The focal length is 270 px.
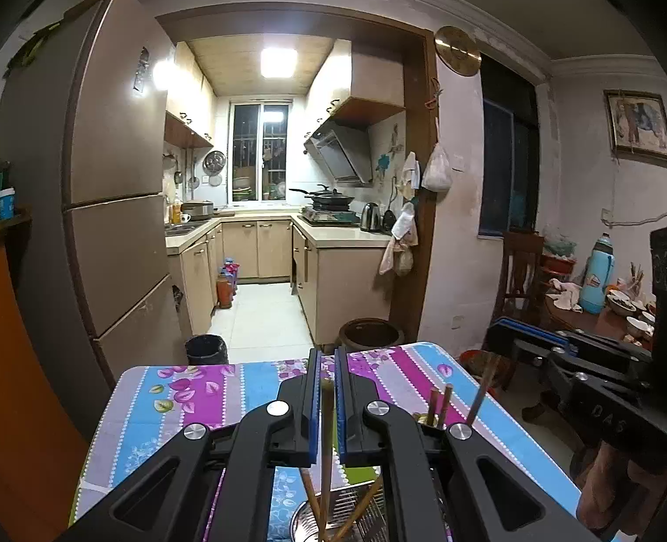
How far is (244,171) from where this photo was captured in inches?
122.65

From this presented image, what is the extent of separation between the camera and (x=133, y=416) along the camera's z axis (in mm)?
335

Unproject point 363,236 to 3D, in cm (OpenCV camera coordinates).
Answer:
(18.9, -21.9, 171.6)

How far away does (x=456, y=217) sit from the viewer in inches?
54.87

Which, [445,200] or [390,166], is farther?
[390,166]

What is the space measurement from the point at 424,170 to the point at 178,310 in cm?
162.5

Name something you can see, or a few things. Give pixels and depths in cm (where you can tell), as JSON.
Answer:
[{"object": "bin", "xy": [206, 348]}, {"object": "cluttered dining table", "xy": [612, 301]}, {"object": "clay pot", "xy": [370, 334], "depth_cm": 167.8}, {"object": "perforated steel utensil holder", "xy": [356, 529]}, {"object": "striped floral cloth", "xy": [186, 402], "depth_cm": 40.3}, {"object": "brown chopstick", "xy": [325, 446]}]

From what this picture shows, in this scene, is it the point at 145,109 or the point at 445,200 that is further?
the point at 445,200

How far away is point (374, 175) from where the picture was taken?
2029mm

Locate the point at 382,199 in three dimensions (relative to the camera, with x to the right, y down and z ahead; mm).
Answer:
(361, -529, 1930)

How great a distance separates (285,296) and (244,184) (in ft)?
5.134

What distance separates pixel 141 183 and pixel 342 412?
992 mm

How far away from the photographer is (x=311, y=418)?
77 millimetres

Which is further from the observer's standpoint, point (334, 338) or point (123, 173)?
point (334, 338)

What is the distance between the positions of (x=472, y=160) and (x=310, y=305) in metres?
1.443

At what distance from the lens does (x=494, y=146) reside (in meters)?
1.414

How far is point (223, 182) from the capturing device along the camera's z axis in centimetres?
297.1

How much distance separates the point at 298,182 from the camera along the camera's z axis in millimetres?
3247
